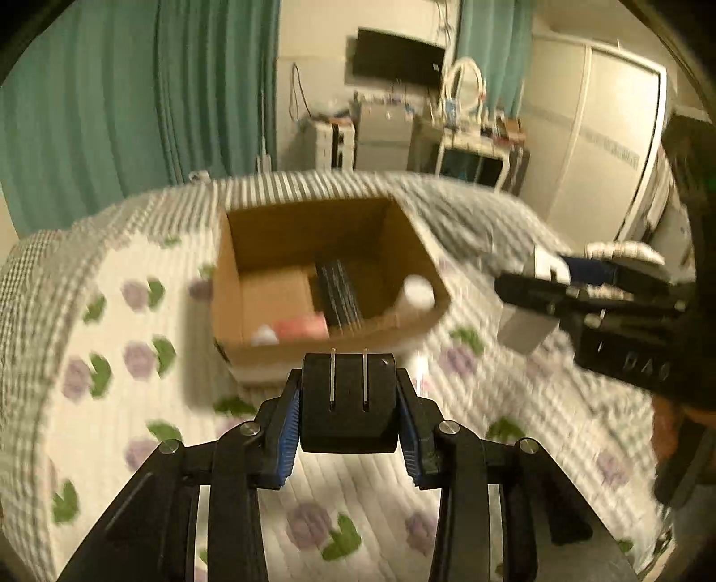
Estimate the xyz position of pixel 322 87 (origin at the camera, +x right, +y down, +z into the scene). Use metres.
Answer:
(-0.183, -1.634, 1.578)

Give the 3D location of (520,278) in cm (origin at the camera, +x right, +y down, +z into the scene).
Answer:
(8.9, -1.4, 12.0)

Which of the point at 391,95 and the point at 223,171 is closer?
the point at 391,95

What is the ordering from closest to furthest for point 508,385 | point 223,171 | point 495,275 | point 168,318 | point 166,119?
point 508,385, point 168,318, point 495,275, point 166,119, point 223,171

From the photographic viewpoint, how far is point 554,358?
0.805ft

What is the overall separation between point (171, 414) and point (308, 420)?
21.1cm

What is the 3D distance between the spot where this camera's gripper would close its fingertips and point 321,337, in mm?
93

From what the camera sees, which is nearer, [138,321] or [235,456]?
[235,456]

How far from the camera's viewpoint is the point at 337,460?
23.6 cm

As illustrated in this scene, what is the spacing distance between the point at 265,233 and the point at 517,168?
8.285 ft

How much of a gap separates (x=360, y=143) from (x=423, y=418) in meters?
1.928

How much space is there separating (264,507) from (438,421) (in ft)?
0.671

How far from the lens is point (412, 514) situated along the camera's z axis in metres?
0.198

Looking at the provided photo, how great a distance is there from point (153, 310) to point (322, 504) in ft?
0.975

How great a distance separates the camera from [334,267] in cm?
38.2

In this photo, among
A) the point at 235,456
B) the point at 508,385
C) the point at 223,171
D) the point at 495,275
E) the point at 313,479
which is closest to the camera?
the point at 235,456

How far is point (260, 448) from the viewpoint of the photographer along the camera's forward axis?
70 mm

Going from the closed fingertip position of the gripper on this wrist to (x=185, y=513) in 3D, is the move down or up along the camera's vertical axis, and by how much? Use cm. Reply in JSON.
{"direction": "down", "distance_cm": 1.8}

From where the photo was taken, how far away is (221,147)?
1754 mm

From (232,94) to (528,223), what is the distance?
215.0cm

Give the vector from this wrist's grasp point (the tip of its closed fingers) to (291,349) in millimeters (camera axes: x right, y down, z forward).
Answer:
(-46, 1, 94)

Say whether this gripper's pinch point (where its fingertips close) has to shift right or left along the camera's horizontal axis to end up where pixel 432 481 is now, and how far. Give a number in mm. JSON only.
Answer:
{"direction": "right", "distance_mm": 24}

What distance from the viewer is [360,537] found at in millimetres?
174

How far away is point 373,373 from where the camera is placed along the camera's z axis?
0.349 feet

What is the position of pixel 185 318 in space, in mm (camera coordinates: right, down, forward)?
(-204, 16, 308)

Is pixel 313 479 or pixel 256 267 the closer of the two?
pixel 313 479

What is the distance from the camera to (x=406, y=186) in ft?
1.923
